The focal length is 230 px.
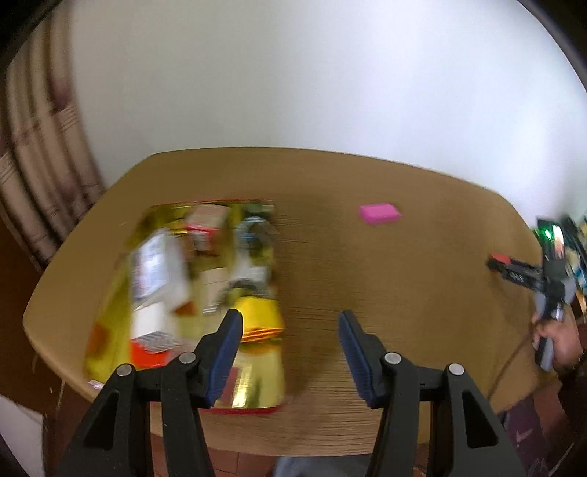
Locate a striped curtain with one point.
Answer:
[44, 165]

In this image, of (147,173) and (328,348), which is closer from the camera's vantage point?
(328,348)

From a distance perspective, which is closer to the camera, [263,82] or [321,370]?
[321,370]

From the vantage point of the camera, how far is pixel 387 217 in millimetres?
356

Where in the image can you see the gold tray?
[257, 400]

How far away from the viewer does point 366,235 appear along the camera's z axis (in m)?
0.336

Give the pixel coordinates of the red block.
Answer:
(500, 258)

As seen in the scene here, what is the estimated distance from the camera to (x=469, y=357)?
19.3 centimetres

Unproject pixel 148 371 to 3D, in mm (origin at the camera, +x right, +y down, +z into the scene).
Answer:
(-56, 48, 66)

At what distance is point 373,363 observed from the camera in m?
0.073

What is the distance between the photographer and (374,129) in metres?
0.493

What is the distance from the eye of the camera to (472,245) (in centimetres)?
32.5

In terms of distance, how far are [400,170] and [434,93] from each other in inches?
9.59

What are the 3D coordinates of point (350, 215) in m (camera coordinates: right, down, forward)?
(0.097, -0.058, 0.367)

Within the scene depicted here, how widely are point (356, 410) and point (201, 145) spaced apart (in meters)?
0.658

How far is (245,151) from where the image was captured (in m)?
0.535

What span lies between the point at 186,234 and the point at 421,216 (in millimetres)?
398

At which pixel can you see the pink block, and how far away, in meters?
[379,212], 0.358 meters

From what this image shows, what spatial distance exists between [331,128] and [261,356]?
1.727 feet

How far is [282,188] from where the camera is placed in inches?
16.41

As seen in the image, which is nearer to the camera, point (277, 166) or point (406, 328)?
point (406, 328)
